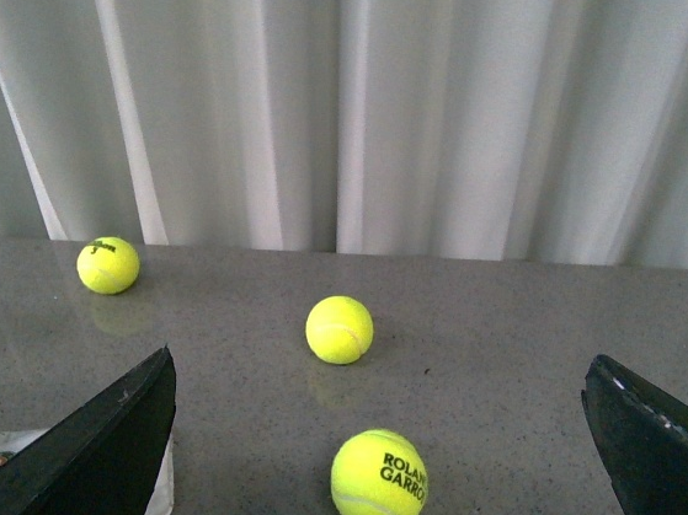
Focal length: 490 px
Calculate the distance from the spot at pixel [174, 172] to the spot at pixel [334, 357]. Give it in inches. 13.8 inches
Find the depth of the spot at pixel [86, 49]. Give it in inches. 23.1 inches
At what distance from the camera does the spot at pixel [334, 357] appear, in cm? 47.9 centimeters
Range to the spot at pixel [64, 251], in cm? 68.9 centimeters
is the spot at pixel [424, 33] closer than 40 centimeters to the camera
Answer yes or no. no
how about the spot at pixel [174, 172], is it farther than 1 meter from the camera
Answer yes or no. no
